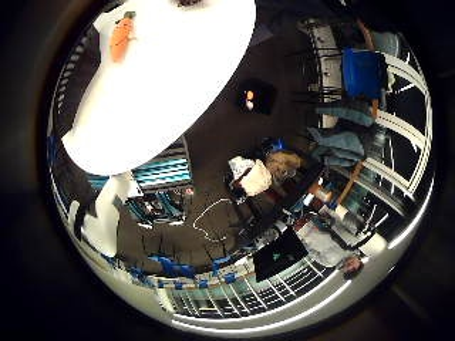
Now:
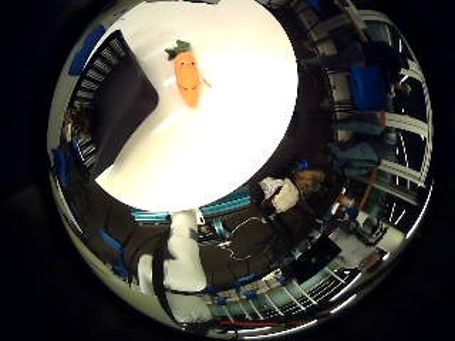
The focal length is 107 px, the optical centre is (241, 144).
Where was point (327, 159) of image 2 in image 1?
[306, 145]
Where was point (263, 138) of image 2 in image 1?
[188, 90]
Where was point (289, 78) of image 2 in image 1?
[238, 25]
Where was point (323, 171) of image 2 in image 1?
[299, 156]
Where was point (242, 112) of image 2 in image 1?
[162, 60]
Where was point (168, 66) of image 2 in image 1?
out of view
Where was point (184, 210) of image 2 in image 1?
[114, 176]
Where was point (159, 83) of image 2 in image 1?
out of view
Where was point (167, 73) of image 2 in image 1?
out of view
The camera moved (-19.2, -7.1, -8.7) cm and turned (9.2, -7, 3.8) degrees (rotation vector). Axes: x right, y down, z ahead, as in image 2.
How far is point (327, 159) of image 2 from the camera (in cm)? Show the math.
Match in image 1: (306, 145)
Lens distortion: too large to triangulate
Estimated depth: about 171.4 cm
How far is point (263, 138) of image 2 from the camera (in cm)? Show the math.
Match in image 1: (188, 90)
Lens distortion: too large to triangulate
Estimated depth: about 36.5 cm
